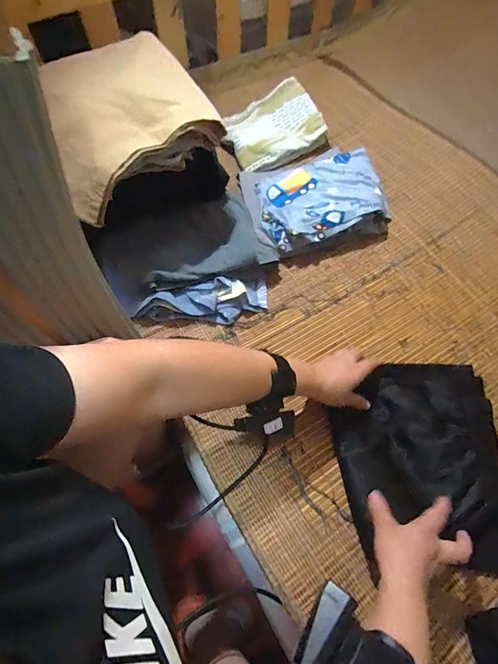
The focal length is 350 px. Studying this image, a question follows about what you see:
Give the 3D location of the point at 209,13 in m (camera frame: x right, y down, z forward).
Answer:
(-0.080, -0.651, 0.718)

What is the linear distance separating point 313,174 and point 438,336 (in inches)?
14.61

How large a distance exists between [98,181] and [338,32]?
85.2cm

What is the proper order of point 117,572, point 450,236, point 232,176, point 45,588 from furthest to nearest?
point 232,176 > point 450,236 > point 117,572 > point 45,588

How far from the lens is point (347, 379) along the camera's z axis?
0.470 meters

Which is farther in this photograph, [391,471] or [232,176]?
[232,176]

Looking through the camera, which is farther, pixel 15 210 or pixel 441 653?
pixel 441 653

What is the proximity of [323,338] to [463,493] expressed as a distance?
27.9 centimetres

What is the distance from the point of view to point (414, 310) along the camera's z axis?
60.4 cm

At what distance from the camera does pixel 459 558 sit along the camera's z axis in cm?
38.4

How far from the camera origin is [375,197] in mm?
646

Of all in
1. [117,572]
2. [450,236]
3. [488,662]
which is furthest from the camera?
[450,236]

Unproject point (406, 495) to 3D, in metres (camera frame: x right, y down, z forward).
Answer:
(0.197, 0.206, 0.442)

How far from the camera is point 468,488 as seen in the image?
0.449 metres

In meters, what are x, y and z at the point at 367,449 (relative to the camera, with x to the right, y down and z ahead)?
(0.163, 0.160, 0.481)

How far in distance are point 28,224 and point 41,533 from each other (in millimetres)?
231

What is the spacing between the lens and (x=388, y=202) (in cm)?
68.9

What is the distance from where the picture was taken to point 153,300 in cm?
54.1

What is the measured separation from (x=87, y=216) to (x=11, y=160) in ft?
0.748

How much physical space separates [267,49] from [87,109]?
1.956ft

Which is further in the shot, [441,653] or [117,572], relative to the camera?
[441,653]

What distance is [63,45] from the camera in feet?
2.064

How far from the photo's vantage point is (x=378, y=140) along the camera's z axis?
2.549ft
